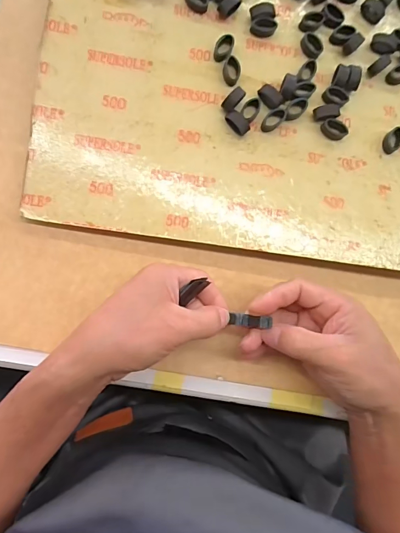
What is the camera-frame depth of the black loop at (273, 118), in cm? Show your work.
Edge pixels: (284, 108), (262, 131)
True size across the view ≈ 2.7 cm
Apparent size = √((284 − 262)² + (131 − 108)²) = 32 px
Focal length ≈ 380 px
Distance from the camera = focal length × true size ÷ apparent size = 380 × 2.7 ÷ 32 = 32.1 cm
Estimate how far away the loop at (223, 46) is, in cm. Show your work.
Edge pixels: (228, 34), (218, 62)
True size across the view ≈ 2.5 cm
Apparent size = √((228 − 218)² + (62 − 34)²) = 30 px
Distance from the camera = focal length × true size ÷ apparent size = 380 × 2.5 ÷ 30 = 31.7 cm
